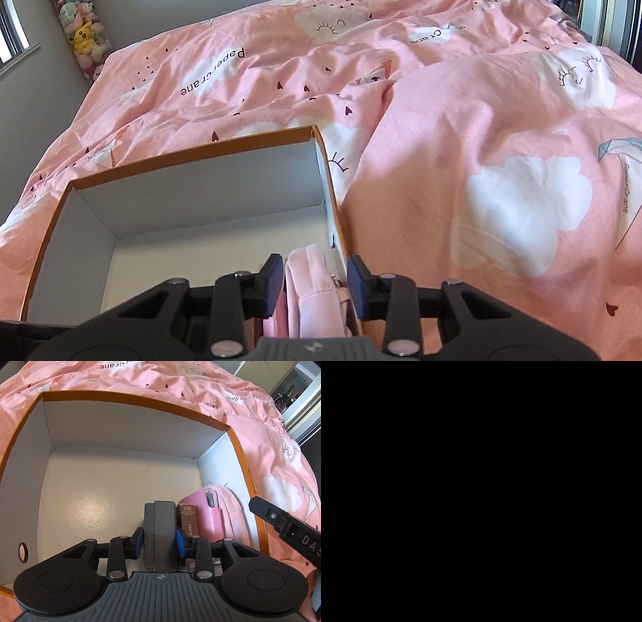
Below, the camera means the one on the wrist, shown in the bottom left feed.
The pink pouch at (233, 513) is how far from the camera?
approx. 18.7 centimeters
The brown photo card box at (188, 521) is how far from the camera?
approx. 18.6 centimeters
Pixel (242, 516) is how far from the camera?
approx. 18.8 centimeters
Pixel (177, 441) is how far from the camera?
approx. 25.3 centimeters
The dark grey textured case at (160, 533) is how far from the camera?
approx. 14.3 centimeters
